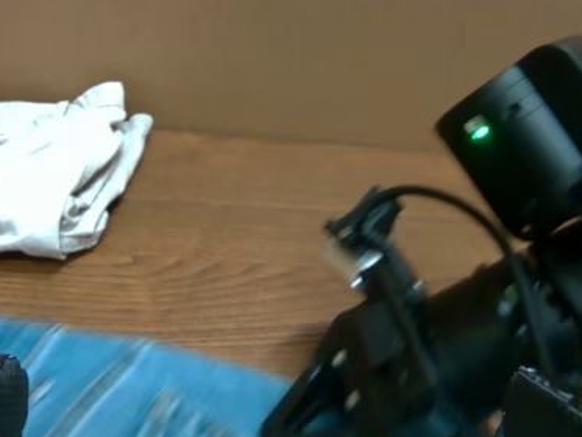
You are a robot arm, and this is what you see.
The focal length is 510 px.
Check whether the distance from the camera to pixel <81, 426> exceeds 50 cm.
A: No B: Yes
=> A
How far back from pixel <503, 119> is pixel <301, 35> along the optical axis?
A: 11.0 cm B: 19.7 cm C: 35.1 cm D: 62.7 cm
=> C
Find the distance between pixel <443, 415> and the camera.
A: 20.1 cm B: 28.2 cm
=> A
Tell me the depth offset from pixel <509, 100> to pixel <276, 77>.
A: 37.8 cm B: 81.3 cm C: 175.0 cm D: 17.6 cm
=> A
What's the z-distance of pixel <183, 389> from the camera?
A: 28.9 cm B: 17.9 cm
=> A
